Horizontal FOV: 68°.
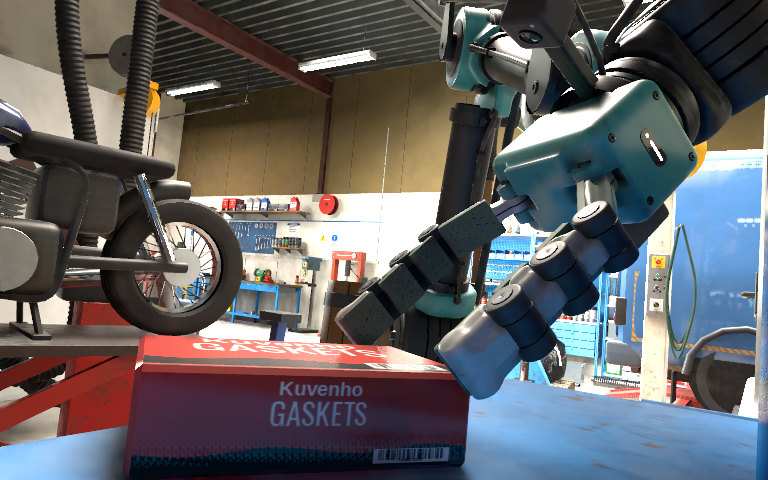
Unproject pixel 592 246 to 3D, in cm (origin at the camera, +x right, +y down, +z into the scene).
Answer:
(7.4, 0.2, 20.2)

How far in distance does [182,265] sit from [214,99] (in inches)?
485.86

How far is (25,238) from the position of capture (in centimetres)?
196.0

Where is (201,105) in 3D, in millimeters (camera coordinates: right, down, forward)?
(-4513, -3326, 14023)

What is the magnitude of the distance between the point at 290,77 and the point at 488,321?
11.073 meters

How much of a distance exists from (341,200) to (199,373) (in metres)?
11.042

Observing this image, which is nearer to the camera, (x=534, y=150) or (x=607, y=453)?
(x=607, y=453)

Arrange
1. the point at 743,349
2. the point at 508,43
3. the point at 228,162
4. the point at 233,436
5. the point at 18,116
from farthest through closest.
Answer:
the point at 228,162 → the point at 743,349 → the point at 18,116 → the point at 508,43 → the point at 233,436

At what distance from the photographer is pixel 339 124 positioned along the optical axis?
11476mm

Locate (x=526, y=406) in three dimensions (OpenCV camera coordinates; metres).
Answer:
(0.088, 0.103, 0.350)

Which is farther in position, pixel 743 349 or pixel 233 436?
pixel 743 349

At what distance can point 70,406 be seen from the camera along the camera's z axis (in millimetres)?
2806

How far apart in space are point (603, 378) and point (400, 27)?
20.095 ft

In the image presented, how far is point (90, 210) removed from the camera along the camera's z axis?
7.096ft

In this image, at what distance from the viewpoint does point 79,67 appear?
3.131 m

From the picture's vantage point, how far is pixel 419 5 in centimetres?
616.5

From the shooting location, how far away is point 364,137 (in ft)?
36.361

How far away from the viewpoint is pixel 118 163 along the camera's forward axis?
2217 millimetres

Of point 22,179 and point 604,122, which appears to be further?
point 22,179

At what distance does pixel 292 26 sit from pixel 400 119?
2.535 m

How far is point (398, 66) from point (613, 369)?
650.0 cm

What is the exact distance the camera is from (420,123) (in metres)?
10.402

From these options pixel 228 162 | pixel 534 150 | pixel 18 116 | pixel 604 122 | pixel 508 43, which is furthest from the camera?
pixel 228 162
